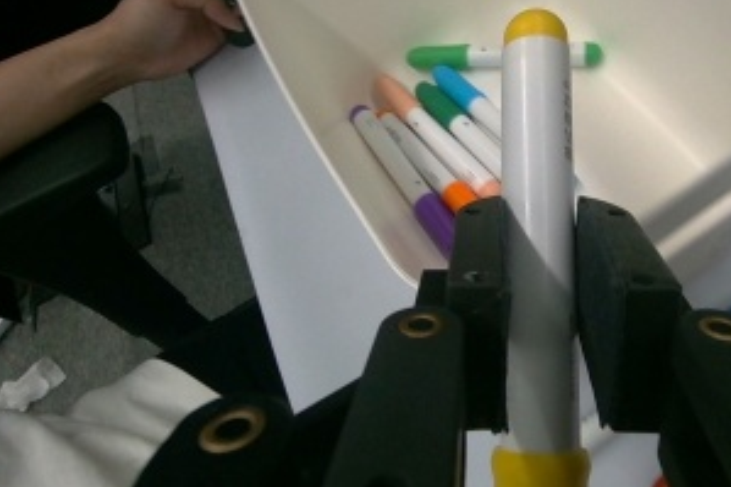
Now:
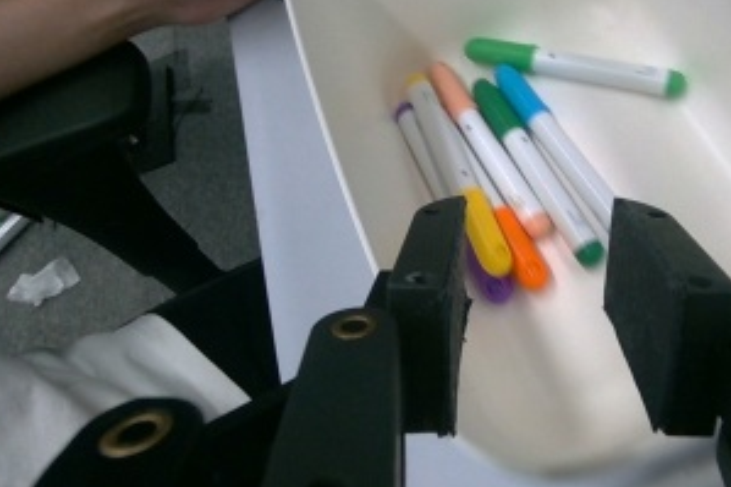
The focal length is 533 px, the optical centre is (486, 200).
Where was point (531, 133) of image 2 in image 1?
[472, 116]
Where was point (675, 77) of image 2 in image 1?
[592, 47]
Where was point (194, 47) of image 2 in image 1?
[159, 132]
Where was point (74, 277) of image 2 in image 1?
[59, 376]
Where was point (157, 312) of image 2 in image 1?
[155, 356]
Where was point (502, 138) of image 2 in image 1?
[448, 126]
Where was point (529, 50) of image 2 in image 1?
[462, 49]
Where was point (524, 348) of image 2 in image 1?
hidden
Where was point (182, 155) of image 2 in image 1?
[158, 236]
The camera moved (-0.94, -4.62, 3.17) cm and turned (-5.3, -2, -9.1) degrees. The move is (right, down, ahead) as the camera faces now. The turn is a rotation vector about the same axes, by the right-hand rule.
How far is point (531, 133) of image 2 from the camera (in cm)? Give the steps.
Same point in image 1: (472, 116)
Lens distortion: small
Without the rotation = (472, 116) rotated by (5.3, 2, 9.1) degrees = (508, 65)
Shift in y = 65 − 133 = -68 px
Pixels from centre = 65 − 200 = -135 px
Depth = (focal length × move down − pixels from centre × move ahead) ÷ shift = (533 × (-4.62) − (-135) × 3.17) ÷ (-68) = (-2462.46 − (-427.95)) ÷ (-68) = -2034.51 ÷ (-68) = 29.9 cm
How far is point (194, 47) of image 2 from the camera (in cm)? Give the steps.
Same point in image 1: (159, 132)
Lens distortion: small
Without the rotation = (159, 132) rotated by (5.3, 2, 9.1) degrees = (196, 33)
Shift in y = 33 − 47 = -14 px
Pixels from centre = 33 − 200 = -167 px
Depth = (focal length × move down − pixels from centre × move ahead) ÷ shift = (533 × (-4.62) − (-167) × 3.17) ÷ (-14) = (-2462.46 − (-529.39)) ÷ (-14) = -1933.07 ÷ (-14) = 138.1 cm
